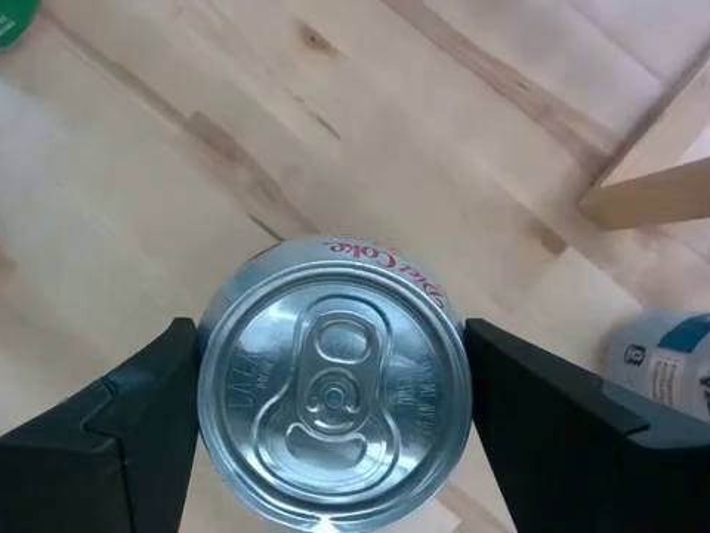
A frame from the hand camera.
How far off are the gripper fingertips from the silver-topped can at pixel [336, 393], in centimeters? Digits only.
1.6

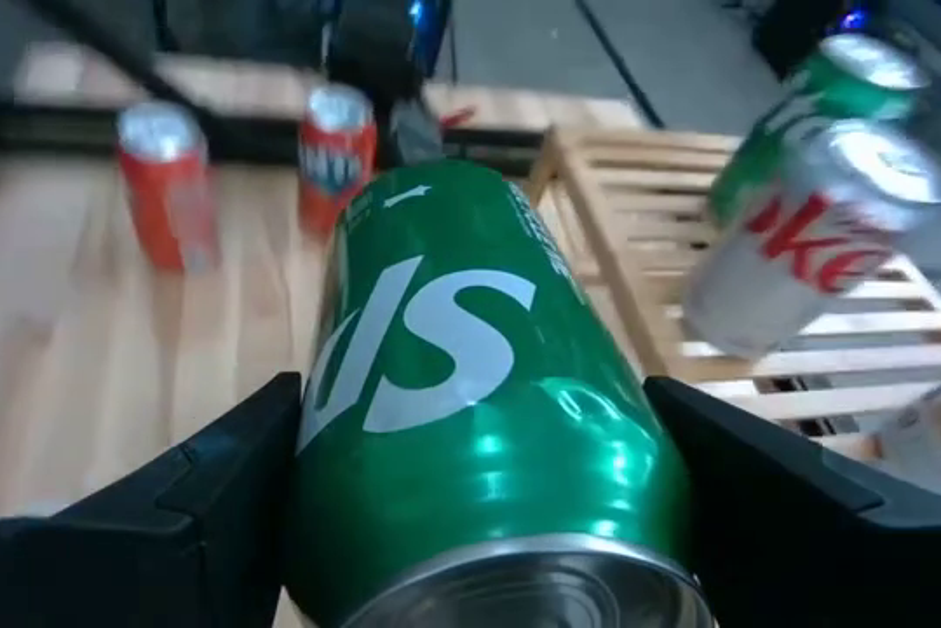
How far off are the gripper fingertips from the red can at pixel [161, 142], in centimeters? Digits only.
38.0

